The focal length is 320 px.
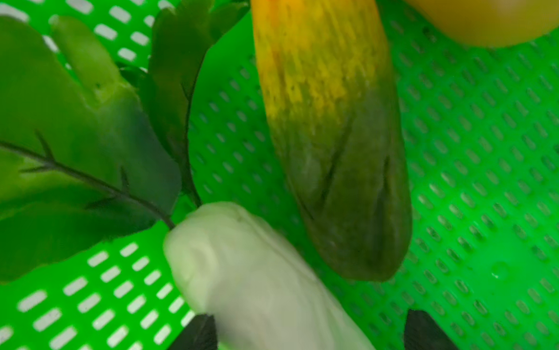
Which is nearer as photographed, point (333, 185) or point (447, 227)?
point (333, 185)

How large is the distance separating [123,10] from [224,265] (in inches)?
3.71

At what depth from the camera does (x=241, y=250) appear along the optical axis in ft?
0.345

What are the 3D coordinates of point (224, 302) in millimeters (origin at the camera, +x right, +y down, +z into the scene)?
(-16, 35, 101)

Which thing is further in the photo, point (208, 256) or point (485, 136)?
point (485, 136)

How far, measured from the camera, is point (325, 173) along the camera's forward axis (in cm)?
10.2

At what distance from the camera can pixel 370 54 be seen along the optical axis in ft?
0.302

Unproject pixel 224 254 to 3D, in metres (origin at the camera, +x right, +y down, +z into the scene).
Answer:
(-0.017, 0.023, 0.104)

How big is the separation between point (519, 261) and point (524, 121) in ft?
0.190

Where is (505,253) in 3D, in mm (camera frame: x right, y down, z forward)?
(101, 32, 138)

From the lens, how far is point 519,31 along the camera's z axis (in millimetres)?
101

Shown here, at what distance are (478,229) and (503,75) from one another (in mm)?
64

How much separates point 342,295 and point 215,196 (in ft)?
0.241

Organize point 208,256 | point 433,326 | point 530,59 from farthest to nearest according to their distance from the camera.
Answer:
point 530,59
point 208,256
point 433,326

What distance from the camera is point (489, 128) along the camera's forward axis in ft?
0.434

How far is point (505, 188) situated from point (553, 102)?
40 millimetres

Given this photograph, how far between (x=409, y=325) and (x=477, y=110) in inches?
3.62

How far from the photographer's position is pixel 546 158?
0.130 m

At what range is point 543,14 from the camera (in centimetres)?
9.5

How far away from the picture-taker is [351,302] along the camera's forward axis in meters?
0.152

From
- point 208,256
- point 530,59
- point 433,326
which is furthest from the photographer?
point 530,59

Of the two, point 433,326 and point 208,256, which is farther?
point 208,256

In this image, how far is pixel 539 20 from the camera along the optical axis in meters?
0.097
